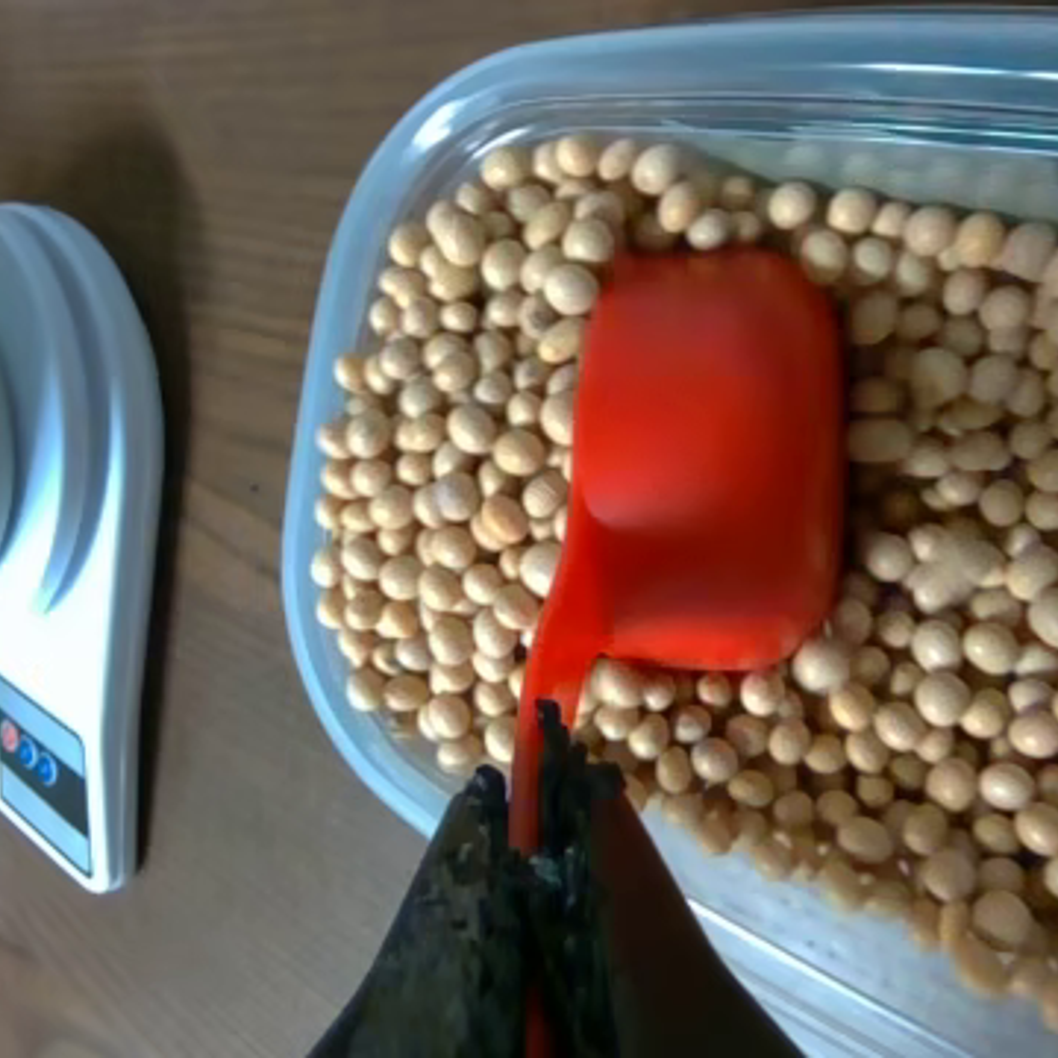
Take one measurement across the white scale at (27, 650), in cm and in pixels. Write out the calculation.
Real span: about 22.2 cm
Edge pixels: (22, 206), (42, 850)
Span in the image = sqrt((42 - 22)^2 + (850 - 206)^2) = 644 px
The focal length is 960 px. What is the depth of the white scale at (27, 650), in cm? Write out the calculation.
Distance = focal length * real span / span in the image = 960 * 22.2 / 644 = 33.1 cm
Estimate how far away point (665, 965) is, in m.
0.062
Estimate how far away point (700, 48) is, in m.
0.114
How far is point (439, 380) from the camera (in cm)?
14.7
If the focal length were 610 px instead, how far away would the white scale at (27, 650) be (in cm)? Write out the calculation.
Distance = focal length * real span / span in the image = 610 * 22.2 / 644 = 21.0 cm
